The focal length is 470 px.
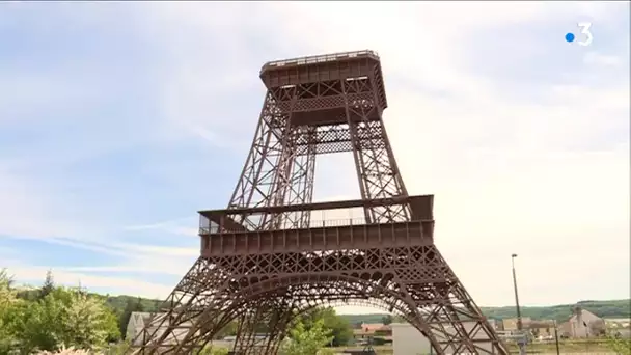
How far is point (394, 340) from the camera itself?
5572 cm

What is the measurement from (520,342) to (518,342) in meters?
1.49

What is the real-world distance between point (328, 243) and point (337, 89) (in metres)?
11.8

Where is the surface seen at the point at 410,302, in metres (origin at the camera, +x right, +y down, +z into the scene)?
(4.65, 6.12, 22.95)

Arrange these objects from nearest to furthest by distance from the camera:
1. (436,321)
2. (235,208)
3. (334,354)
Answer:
(436,321)
(235,208)
(334,354)

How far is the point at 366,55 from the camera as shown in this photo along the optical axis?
104 feet

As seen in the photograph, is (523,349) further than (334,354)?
No

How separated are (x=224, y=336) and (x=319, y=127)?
168ft

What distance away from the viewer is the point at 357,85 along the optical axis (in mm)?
32062

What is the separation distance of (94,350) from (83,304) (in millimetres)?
4824

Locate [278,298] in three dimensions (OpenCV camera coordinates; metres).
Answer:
(-2.63, 8.65, 33.53)

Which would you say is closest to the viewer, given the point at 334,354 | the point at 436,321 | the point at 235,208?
the point at 436,321

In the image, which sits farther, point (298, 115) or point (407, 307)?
point (298, 115)

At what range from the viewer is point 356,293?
2852 cm

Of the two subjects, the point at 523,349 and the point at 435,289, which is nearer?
the point at 435,289

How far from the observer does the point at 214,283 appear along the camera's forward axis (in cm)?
2638

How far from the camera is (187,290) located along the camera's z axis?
26172 millimetres

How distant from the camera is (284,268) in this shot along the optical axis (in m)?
26.5

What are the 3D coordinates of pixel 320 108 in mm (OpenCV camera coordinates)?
(318, -4693, 31891)

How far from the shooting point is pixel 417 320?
23.0 metres

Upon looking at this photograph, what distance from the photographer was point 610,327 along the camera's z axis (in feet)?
242

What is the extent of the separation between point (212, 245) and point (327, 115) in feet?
40.8

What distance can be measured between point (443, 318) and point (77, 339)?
29365 millimetres
